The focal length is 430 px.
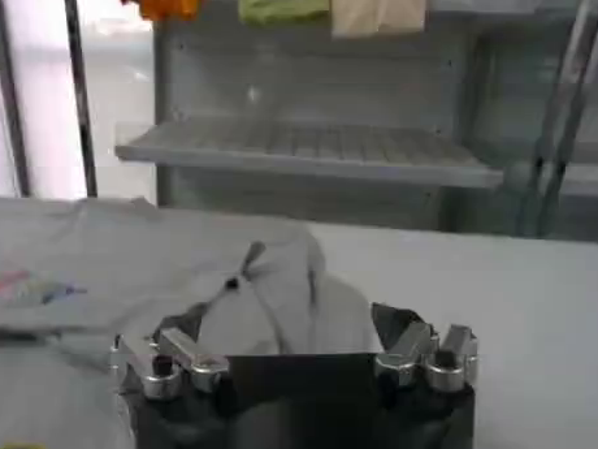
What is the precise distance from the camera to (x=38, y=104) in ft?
5.29

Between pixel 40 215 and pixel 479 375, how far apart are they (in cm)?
43.7

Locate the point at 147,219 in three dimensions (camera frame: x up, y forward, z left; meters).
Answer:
(0.005, 0.456, 0.163)

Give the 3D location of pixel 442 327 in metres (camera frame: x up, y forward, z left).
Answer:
(-0.074, 0.313, -0.103)

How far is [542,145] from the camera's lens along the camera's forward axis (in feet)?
2.84

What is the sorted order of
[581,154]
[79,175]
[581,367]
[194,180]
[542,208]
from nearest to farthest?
1. [581,367]
2. [542,208]
3. [581,154]
4. [194,180]
5. [79,175]

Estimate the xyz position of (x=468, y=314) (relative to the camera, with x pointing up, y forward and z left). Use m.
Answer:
(-0.068, 0.332, -0.129)

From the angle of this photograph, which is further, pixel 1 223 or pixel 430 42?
pixel 430 42

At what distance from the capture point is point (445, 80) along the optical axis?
126.8 cm

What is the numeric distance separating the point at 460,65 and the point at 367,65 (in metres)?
0.27

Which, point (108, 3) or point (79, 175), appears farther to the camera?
point (79, 175)

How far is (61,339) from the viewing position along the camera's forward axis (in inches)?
10.46

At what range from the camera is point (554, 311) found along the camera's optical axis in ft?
1.13

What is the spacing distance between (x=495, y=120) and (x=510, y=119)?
37 millimetres

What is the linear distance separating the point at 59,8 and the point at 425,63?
1272 millimetres

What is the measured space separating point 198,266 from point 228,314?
7.8cm

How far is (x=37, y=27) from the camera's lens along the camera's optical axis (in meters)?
1.51

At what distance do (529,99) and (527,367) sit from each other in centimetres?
114.0

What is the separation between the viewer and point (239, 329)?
0.29 metres

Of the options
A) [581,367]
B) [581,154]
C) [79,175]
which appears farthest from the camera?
[79,175]

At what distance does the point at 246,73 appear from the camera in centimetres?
129.2

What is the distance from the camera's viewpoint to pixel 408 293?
35.5 cm

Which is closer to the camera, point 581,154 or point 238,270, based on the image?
point 238,270
